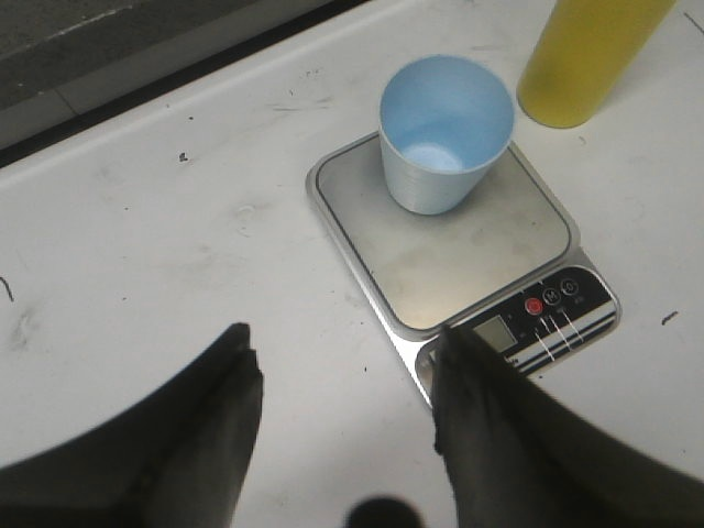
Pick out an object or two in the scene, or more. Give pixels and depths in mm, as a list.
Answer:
- cup (446, 134): 362 mm
- scale (462, 248): 356 mm

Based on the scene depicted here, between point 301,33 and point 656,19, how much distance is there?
0.269 metres

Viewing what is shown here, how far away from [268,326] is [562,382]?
0.201m

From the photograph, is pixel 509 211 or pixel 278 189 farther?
pixel 278 189

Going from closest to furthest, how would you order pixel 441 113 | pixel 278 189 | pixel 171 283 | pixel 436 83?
pixel 436 83
pixel 441 113
pixel 171 283
pixel 278 189

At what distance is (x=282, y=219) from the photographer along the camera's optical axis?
0.403 meters

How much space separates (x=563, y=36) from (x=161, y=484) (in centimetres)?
37.3

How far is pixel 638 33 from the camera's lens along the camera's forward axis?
0.336 m

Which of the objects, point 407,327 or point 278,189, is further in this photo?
point 278,189

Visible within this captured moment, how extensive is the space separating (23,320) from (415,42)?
0.369 metres

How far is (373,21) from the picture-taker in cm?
46.9

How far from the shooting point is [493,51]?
1.505 feet

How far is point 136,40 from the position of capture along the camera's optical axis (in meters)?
0.376

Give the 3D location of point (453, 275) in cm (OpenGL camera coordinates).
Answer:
(6.5, -2.3, -35.0)

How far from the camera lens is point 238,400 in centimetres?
10.4

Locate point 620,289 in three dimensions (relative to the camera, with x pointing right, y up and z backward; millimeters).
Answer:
(189, -35, -383)

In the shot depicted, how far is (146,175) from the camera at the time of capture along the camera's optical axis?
0.416 m

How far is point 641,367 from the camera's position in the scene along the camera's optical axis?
1.193 ft
